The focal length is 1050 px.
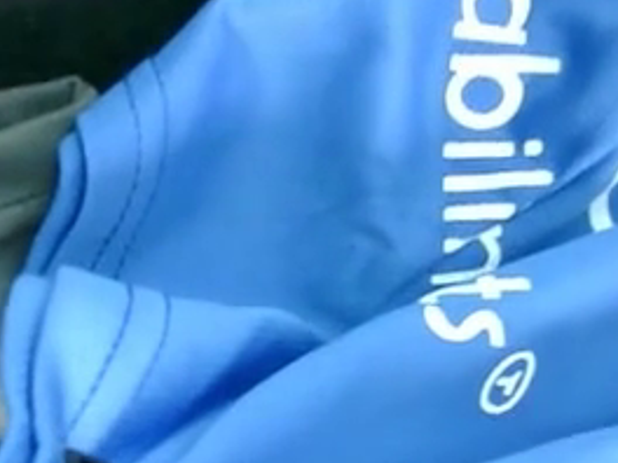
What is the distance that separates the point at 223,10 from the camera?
173mm

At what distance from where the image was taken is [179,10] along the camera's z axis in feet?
0.634

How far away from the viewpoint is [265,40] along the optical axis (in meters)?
0.177

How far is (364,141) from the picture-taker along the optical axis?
0.186 m

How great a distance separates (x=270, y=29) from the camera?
0.177m

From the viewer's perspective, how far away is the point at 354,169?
0.611ft

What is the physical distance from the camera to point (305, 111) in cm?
18.2

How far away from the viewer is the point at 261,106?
0.179 metres

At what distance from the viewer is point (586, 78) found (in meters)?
0.195
